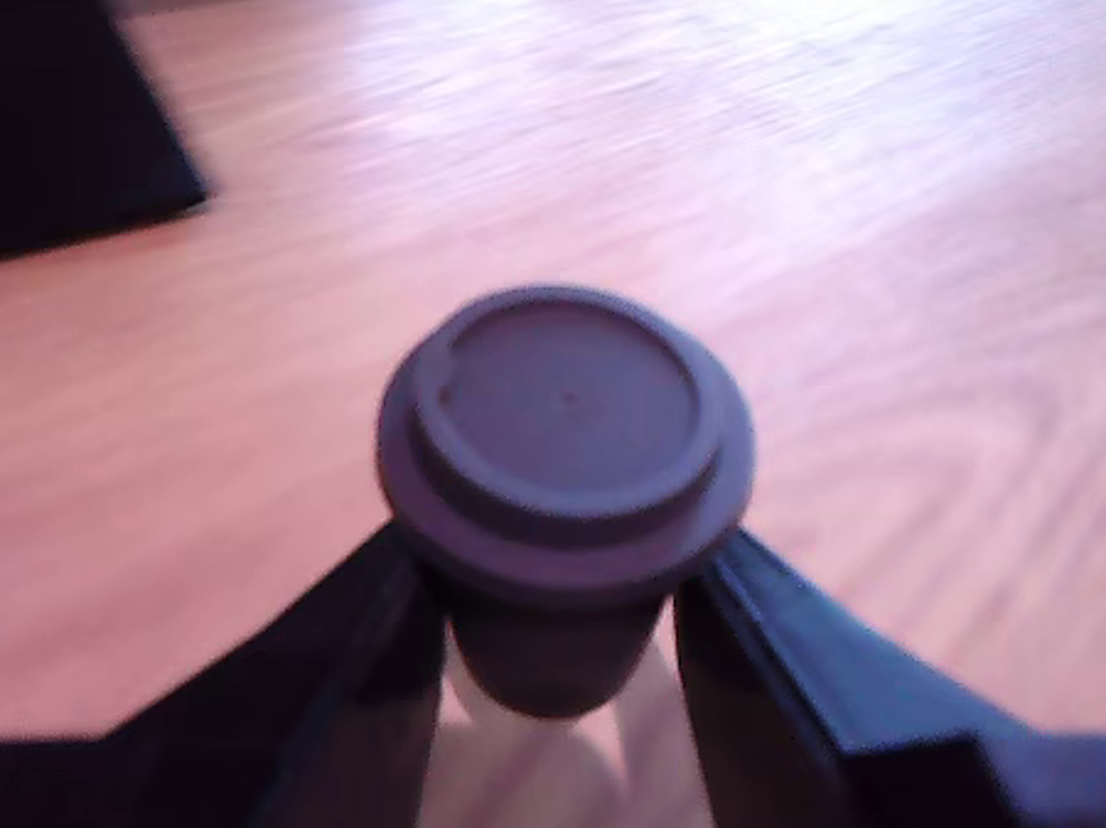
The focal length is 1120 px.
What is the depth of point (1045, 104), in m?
0.32
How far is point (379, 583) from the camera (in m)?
0.11
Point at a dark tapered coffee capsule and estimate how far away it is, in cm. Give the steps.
Pixel: (564, 441)
Edges: (451, 608), (660, 317)
Apparent size = √((660 − 451)² + (608 − 317)²) = 358 px
Physical size ≈ 3.5 cm
Depth = focal length × physical size / apparent size = 1120 × 3.5 / 358 = 10.9 cm
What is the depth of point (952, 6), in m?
0.36
